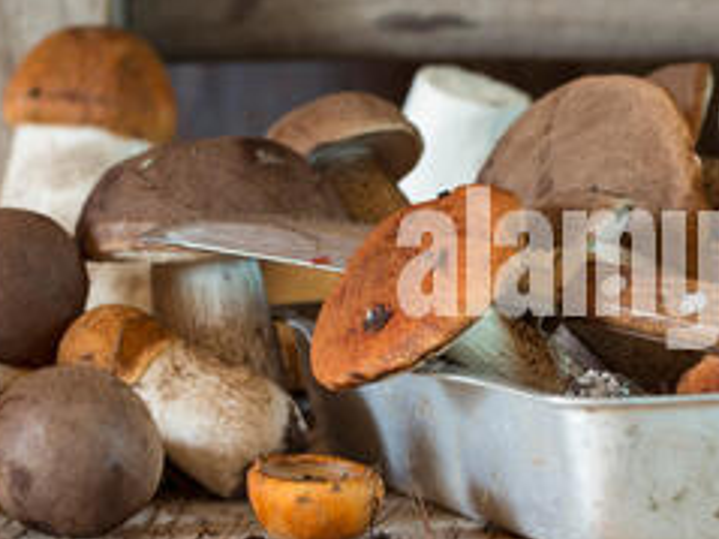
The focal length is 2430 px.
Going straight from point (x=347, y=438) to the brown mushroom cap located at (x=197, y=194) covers 4.1in.
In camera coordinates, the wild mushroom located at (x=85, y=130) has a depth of 37.5in.
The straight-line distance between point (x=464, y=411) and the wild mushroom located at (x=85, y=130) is 9.8in.
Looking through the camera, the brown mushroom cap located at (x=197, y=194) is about 33.9in away.
